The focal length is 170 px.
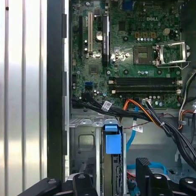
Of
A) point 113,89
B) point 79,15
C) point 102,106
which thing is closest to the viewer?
point 102,106

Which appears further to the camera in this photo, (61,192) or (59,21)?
(59,21)

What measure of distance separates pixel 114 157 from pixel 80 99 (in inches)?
6.40

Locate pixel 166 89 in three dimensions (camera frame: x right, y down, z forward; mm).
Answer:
(151, -18, 361)

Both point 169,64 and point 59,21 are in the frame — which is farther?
point 169,64

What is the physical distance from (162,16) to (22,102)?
37.5 cm

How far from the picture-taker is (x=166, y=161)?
14.92 inches

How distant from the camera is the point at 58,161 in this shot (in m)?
0.21

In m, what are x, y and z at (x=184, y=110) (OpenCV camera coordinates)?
(0.198, 0.028, 0.371)

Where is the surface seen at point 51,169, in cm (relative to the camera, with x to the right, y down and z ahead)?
(-5.8, 8.9, 21.0)

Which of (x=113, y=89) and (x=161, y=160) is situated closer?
(x=113, y=89)

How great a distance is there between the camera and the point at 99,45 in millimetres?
372

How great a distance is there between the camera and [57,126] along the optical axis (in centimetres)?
21.2

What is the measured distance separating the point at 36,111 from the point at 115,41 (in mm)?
239

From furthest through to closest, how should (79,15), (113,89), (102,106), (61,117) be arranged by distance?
(79,15) > (113,89) > (102,106) > (61,117)

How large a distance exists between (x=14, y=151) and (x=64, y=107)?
249mm

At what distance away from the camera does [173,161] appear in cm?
37.9

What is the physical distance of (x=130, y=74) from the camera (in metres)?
0.37

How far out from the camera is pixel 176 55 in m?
0.37

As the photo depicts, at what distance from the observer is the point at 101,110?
1.015 ft

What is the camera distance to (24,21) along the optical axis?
39.9 centimetres

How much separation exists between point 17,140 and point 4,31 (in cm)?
25.3

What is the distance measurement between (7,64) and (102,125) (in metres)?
0.29
